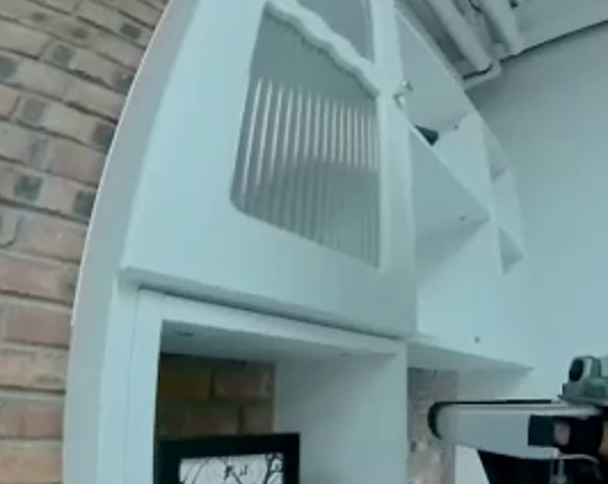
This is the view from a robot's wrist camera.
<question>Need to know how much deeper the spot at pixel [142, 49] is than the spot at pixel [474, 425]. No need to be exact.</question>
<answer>17 inches</answer>
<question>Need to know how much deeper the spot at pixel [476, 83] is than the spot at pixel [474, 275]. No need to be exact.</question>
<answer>30 inches</answer>
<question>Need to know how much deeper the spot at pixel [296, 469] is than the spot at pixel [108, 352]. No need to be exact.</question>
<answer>3 inches</answer>
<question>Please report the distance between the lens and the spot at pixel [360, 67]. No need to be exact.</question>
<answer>17 inches</answer>
